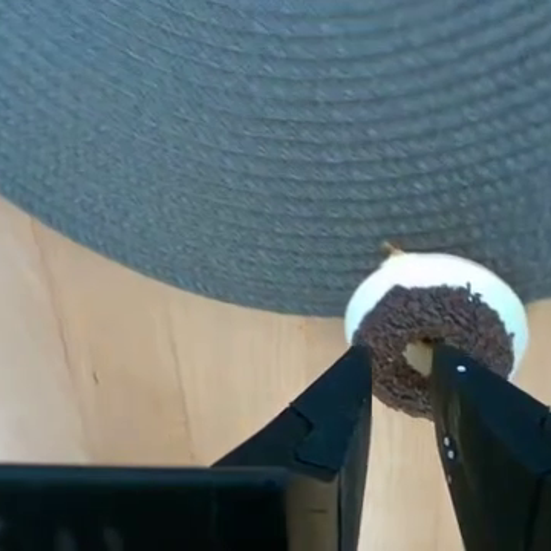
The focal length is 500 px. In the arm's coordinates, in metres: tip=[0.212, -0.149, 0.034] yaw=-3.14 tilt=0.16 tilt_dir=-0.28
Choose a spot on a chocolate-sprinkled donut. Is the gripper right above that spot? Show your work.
Chocolate-sprinkled donut: pixel (440, 332)
Going straight down, the gripper lands at: (391, 329)
Gap right in the image ≈ 0.013 m
Gap up in the image ≈ -0.001 m
Image right, in the arm's axes = (cos(yaw), sin(yaw)) = (cos(-3.14), sin(-3.14)) = (-1.000, -0.002)
Image up, in the arm's axes = (-sin(yaw), cos(yaw)) = (0.002, -1.000)
Move = gap right × image right + gap up × image up = 0.013 × (-1.000, -0.002) + (-0.001) × (0.002, -1.000) = (-0.013, 0.001) m
Goal = tip + move = (0.212, -0.149) + (-0.013, 0.001) = (0.199, -0.148) m
Distance to move = √((-0.013)² + 0.001²) = 0.013 m
Lined up (within 0.02 m)? 0.013 < 0.02, so yes
